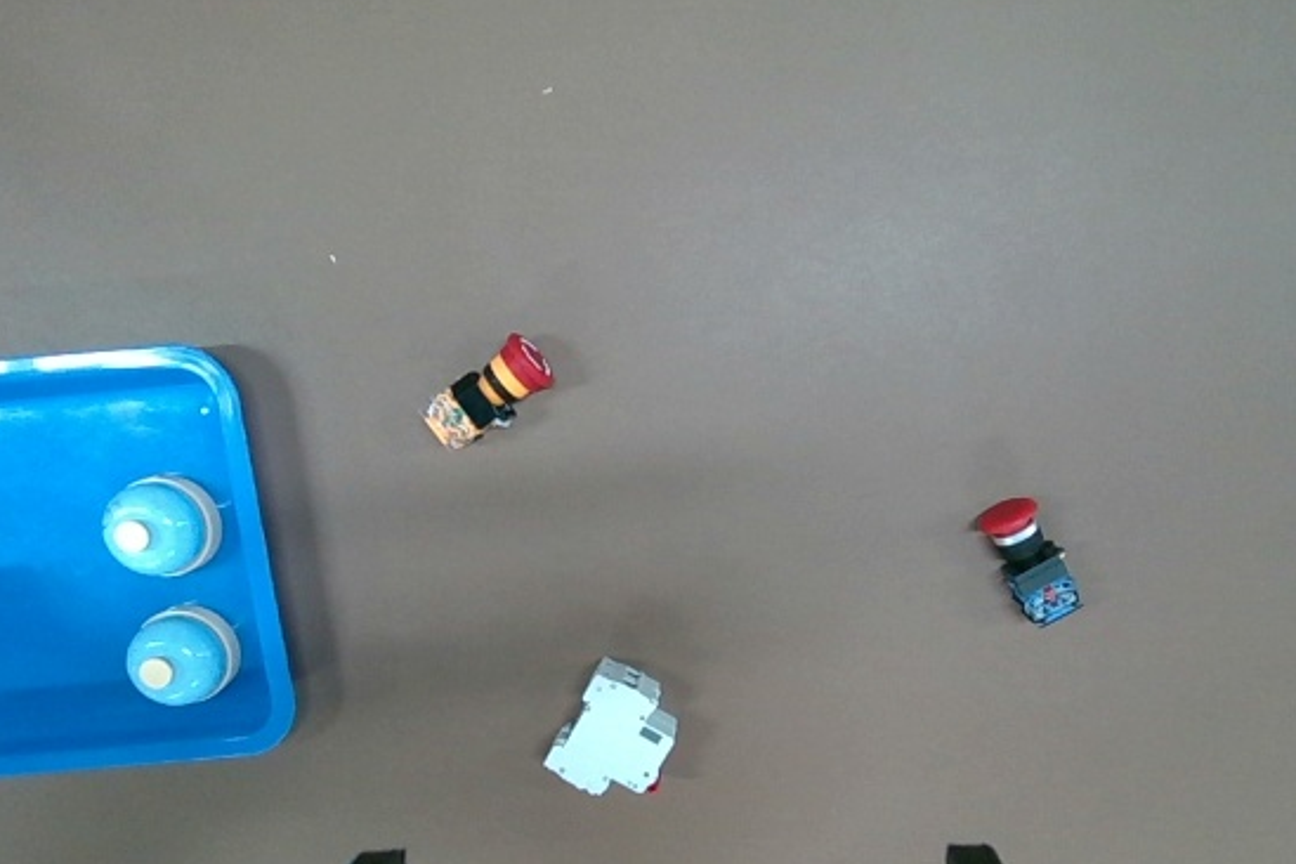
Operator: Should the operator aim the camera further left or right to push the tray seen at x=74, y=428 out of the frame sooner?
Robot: right
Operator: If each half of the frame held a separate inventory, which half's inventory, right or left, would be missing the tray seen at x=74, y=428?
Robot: right
